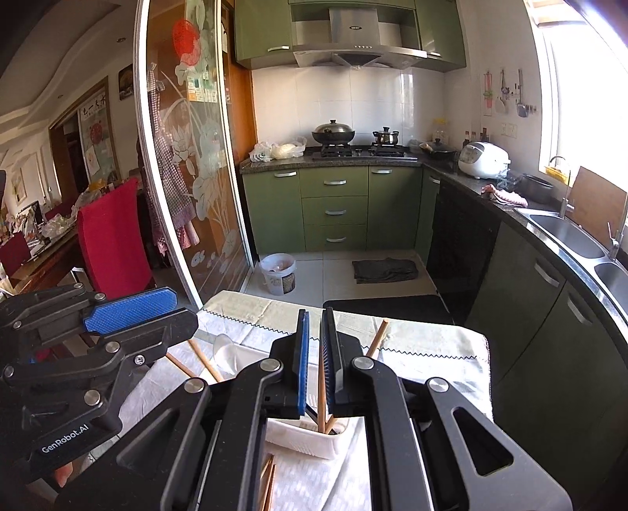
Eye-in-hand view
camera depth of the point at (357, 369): 3.0 inches.
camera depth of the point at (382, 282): 65.6 inches.
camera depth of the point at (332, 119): 70.7 inches.
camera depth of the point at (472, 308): 38.4 inches.
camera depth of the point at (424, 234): 63.1 inches.
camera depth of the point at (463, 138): 57.7 inches.
